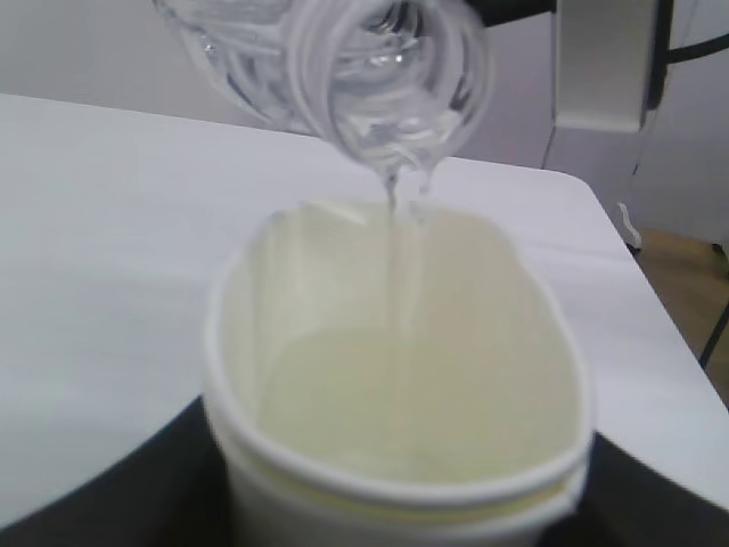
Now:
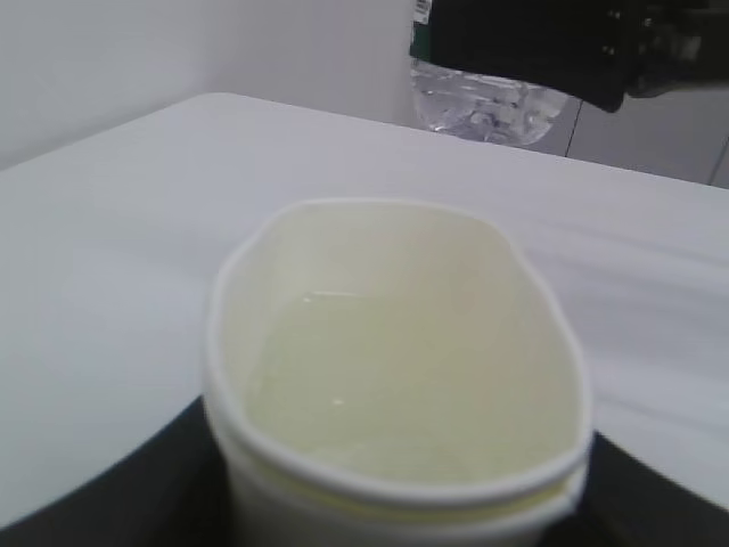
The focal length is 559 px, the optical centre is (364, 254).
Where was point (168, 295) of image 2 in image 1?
out of view
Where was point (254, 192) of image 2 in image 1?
[2, 208]
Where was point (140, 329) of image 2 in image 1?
out of view
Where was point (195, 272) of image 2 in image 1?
out of view
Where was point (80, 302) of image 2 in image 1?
out of view
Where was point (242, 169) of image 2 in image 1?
out of view
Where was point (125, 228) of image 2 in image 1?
out of view
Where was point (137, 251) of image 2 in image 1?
out of view
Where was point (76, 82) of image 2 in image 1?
out of view
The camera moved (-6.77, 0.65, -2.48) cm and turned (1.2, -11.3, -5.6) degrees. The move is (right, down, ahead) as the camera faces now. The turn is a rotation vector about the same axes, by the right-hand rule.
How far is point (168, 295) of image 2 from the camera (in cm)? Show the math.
Same point in image 1: out of view, so can't triangulate
Estimated depth ≈ 30.2 cm
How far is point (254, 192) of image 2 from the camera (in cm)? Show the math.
Same point in image 1: (2, 208)
Lens distortion: small
With the camera's turn undone = (2, 208) rotated by (-1.2, 11.3, 5.6) degrees = (148, 197)
Shift in x = 148 - 254 = -106 px
Pixels from centre = 148 - 364 = -216 px
Depth = (focal length * move right - pixels from centre * move ahead) / shift = (559 * (-6.77) - (-216) * (-2.48)) / (-106) = (-3784.43 - 535.68) / (-106) = -4320.11 / (-106) = 40.8 cm
